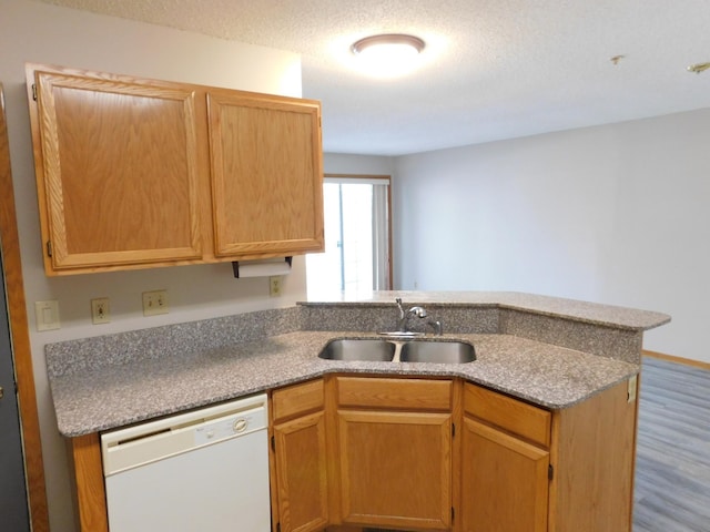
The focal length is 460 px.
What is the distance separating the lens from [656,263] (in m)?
4.45

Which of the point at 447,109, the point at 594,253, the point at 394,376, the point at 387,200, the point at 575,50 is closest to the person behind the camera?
the point at 394,376

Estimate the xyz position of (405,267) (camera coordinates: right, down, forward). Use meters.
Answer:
(0.82, 0.03, 7.39)

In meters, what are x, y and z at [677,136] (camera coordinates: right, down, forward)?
(2.98, -1.20, 4.23)

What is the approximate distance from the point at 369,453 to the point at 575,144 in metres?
4.31

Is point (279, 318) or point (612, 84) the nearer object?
point (279, 318)

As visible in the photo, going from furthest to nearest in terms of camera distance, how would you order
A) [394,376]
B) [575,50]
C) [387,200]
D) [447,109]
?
[387,200] → [447,109] → [575,50] → [394,376]

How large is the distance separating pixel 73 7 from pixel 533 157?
15.7ft

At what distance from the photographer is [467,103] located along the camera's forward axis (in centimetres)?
362

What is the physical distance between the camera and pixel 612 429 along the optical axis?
5.97 ft

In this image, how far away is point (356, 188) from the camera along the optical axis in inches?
275

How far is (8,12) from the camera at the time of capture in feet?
5.73

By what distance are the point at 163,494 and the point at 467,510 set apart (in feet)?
4.02

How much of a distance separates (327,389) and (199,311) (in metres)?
0.78

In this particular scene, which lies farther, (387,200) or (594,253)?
(387,200)

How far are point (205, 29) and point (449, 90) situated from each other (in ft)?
5.70

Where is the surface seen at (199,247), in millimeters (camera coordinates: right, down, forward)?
(-647, -76, 1896)

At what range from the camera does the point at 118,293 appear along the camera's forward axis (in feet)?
6.69

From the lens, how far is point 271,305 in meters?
2.50

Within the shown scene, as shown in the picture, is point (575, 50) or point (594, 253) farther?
point (594, 253)

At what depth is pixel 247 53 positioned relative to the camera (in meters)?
2.29

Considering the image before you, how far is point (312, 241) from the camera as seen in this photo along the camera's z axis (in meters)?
2.20

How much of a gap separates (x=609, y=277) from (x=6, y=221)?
5032mm
